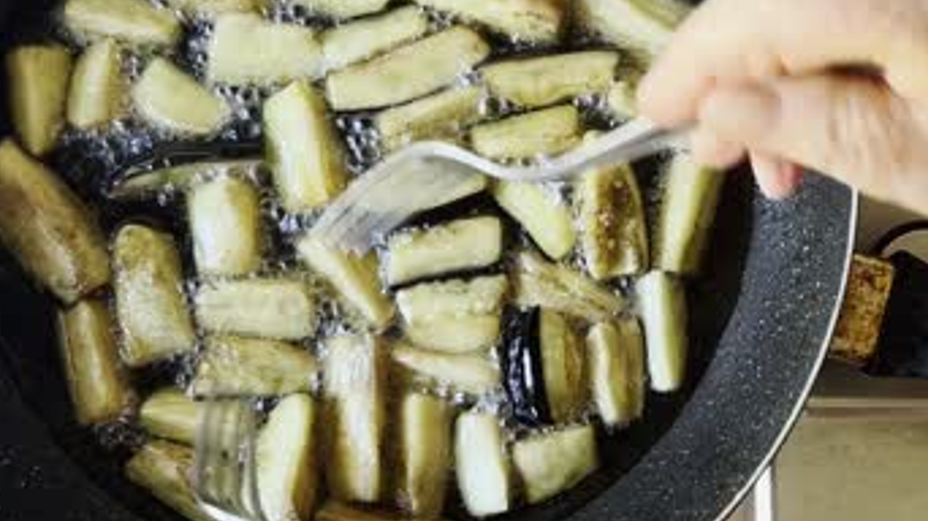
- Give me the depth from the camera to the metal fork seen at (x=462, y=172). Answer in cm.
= 68.1
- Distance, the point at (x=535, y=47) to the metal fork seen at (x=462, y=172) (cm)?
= 4.8
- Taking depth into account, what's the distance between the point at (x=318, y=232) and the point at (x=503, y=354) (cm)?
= 6.7
